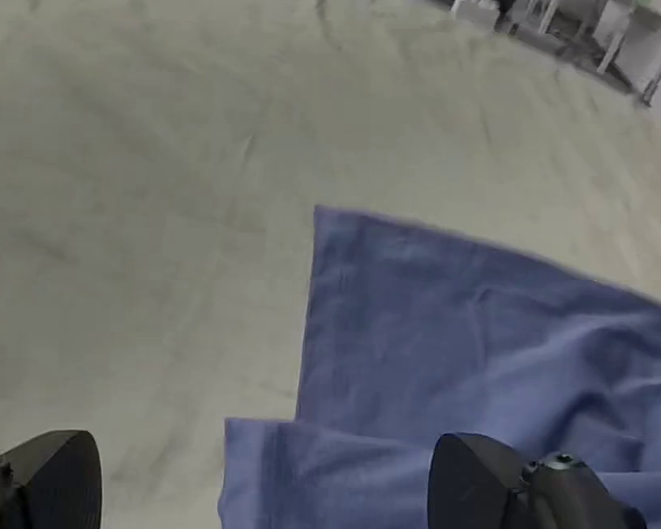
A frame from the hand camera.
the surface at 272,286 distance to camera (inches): 8.7
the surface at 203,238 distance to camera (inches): 9.0
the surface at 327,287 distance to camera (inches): 8.9
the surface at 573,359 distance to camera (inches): 8.8
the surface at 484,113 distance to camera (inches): 17.3
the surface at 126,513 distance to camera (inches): 5.4
